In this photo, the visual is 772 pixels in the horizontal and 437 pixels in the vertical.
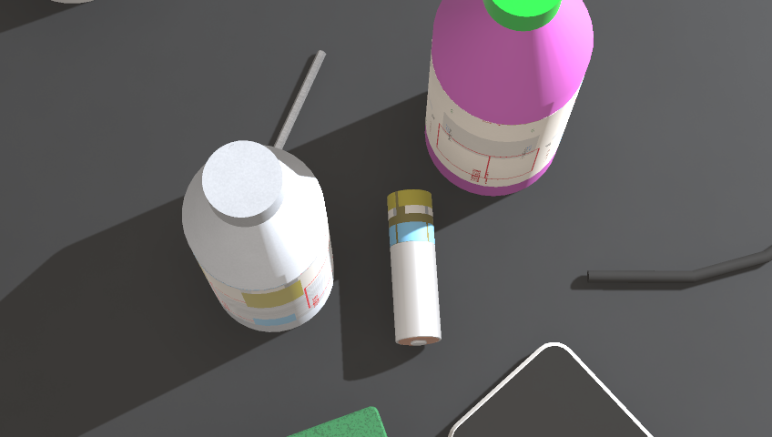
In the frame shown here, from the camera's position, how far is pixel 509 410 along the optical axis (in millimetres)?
617

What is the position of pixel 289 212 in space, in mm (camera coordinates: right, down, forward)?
(-37, -2, 525)

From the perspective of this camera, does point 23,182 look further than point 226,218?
Yes

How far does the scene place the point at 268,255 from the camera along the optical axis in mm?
529

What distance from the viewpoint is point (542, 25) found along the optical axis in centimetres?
51.1

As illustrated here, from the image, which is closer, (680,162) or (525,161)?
(525,161)

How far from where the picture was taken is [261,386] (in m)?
0.628

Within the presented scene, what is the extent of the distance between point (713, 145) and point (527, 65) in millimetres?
171

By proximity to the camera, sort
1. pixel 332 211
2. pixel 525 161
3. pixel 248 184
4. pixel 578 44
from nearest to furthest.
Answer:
pixel 248 184
pixel 578 44
pixel 525 161
pixel 332 211

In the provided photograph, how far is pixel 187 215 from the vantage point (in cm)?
54.0

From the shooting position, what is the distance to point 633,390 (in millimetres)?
628

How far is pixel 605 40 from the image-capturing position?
0.676 metres

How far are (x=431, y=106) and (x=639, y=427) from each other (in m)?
0.173

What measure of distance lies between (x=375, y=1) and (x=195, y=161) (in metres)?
0.121

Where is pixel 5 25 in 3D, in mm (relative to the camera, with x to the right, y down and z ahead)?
(-190, -96, 678)

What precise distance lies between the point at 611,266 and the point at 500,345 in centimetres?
6.6

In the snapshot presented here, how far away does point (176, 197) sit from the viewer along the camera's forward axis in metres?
0.653
